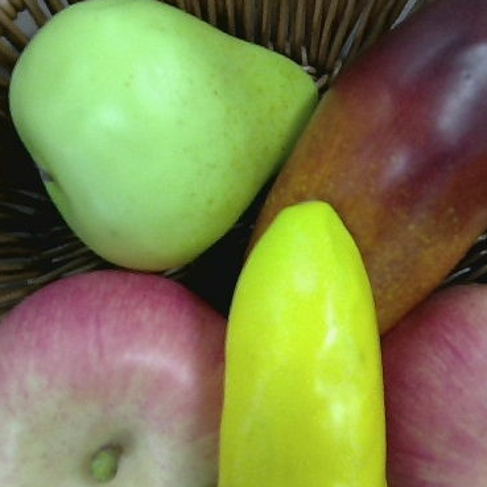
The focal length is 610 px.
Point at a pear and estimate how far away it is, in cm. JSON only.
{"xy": [147, 123], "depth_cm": 15.0}
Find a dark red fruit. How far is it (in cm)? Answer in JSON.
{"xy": [430, 136], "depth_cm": 14.9}
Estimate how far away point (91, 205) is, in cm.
15.6
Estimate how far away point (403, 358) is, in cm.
15.8
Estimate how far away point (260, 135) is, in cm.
16.6
